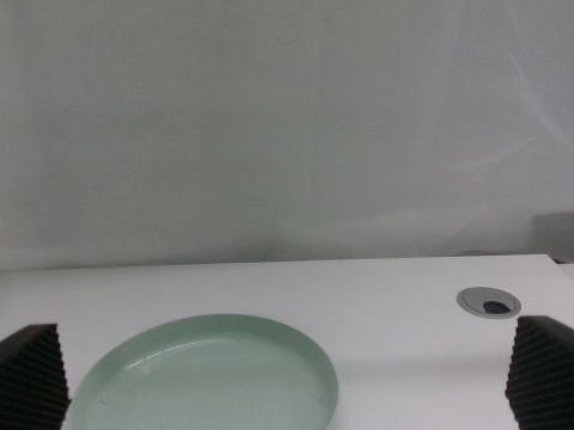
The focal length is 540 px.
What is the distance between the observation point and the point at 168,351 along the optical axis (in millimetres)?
449

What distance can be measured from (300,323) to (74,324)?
21.0 centimetres

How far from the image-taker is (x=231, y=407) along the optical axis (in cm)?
38.9

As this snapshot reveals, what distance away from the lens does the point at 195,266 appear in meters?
0.60

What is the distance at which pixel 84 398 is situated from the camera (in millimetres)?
385

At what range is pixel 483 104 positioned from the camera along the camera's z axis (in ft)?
1.94

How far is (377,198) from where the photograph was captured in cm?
61.7

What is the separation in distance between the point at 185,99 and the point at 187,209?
121 mm

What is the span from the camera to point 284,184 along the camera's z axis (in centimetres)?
59.6

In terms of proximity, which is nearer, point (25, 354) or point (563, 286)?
point (25, 354)

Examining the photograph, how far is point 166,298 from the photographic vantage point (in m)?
0.54

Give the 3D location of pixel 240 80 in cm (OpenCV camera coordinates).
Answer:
(-4.7, -13.6, 54.7)

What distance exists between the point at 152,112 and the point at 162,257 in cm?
16.6

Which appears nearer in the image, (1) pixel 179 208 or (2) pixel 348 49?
(2) pixel 348 49

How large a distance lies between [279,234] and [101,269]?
20.4 cm

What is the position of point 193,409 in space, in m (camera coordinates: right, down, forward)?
(-0.067, 0.139, 0.387)

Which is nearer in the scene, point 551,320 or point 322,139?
point 551,320
